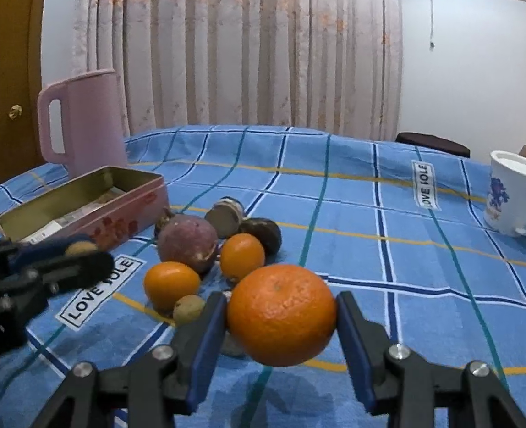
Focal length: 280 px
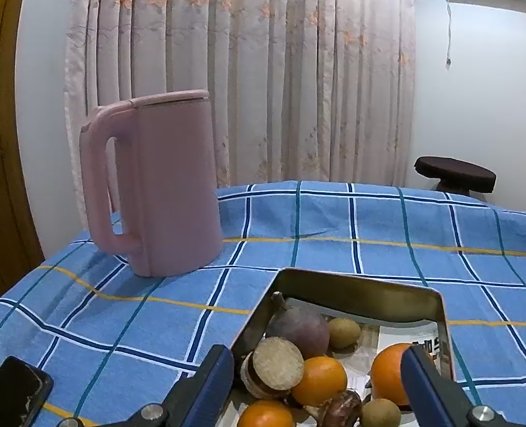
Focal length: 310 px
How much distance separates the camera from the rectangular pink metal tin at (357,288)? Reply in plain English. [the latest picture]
The z-distance from the camera to the rectangular pink metal tin at (357,288) is 26.1 cm.
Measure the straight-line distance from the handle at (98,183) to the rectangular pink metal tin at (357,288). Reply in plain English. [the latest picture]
Measured in 3D, the distance from the handle at (98,183) to the rectangular pink metal tin at (357,288) is 27.2 cm.
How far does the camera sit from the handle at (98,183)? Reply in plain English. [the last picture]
The camera sees the handle at (98,183) at a depth of 28.1 cm.
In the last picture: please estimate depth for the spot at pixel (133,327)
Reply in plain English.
The depth of the spot at pixel (133,327) is 27.1 cm.
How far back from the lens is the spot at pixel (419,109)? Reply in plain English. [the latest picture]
Measured from the camera, the spot at pixel (419,109) is 233.2 cm away.
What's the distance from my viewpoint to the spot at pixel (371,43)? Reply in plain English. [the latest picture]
Relative to the camera, the spot at pixel (371,43) sits at a depth of 175.7 cm.
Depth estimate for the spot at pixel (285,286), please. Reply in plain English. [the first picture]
The spot at pixel (285,286) appears at a camera distance of 10.9 cm.
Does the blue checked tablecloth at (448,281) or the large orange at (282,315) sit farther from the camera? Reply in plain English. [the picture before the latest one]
Between the blue checked tablecloth at (448,281) and the large orange at (282,315), the one lying at greater depth is the blue checked tablecloth.
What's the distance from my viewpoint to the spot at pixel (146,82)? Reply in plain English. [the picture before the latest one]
By my estimate, the spot at pixel (146,82) is 102.4 cm from the camera.
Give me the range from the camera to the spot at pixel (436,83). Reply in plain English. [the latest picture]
The spot at pixel (436,83) lies at roughly 217.7 cm from the camera.
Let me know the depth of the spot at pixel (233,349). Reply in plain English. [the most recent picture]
By my estimate, the spot at pixel (233,349) is 18.7 cm from the camera.
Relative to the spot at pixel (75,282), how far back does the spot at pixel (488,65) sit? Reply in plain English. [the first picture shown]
The depth gap between the spot at pixel (75,282) and the farther spot at pixel (488,65) is 142.0 cm.
